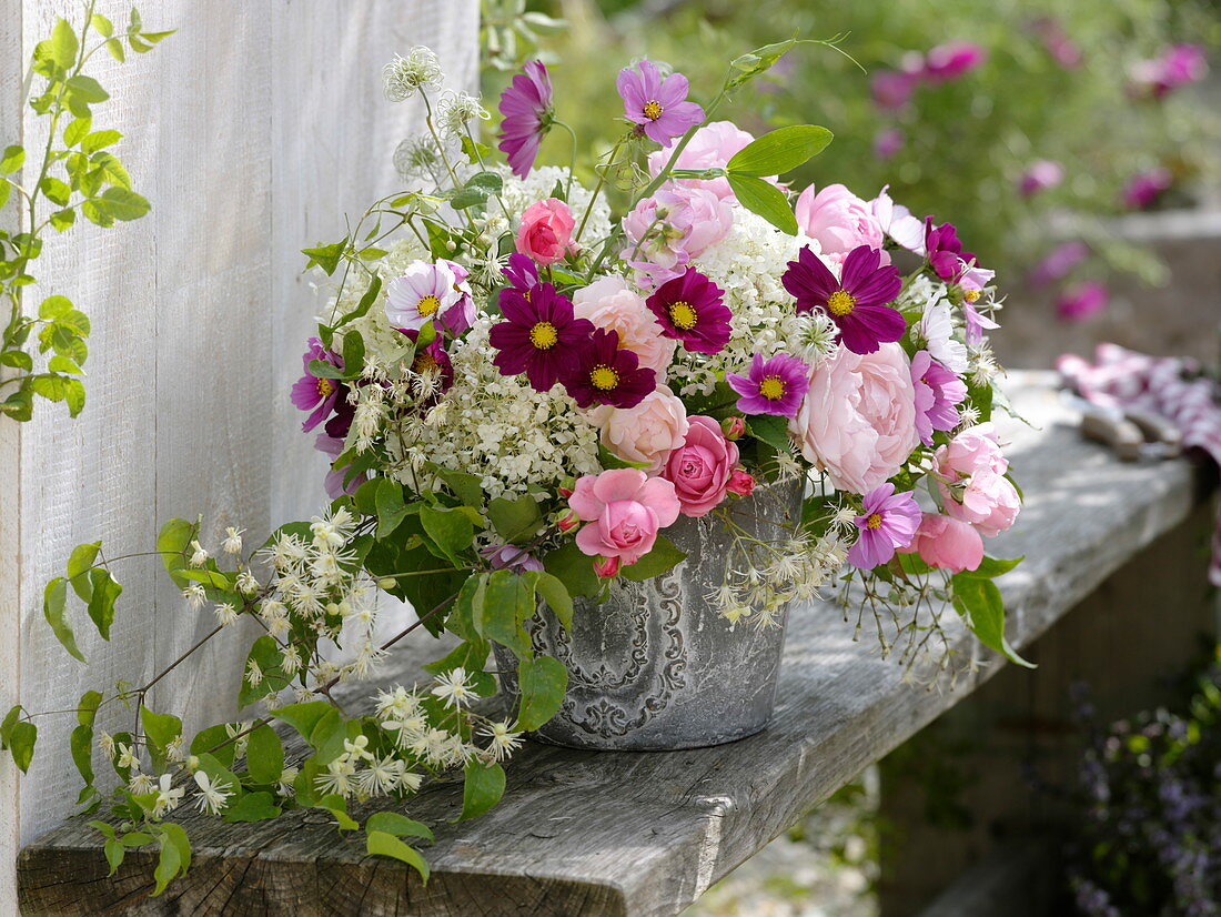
How far should the jaws open to grab the pink rose located at (858, 416) in inches? Roughly is fine. 3
How broad is the pink rosebud located at (623, 513) in inches? Roughly is fine. 2
The green leaf located at (779, 150) width in inches? Roughly is fine. 1
Give me a length estimate for the magenta cosmos flower located at (850, 295). In inches, please. Roughly is fine. 3
Give me the range from the camera to the magenta cosmos flower located at (850, 295). In inches, please. Roughly is fine. 47
Pick the larger object: the galvanized metal bucket or the green leaf located at (779, 150). galvanized metal bucket
Estimate how far from the lens the pink rose located at (858, 416) is. In inches, please. Roughly is fine. 46
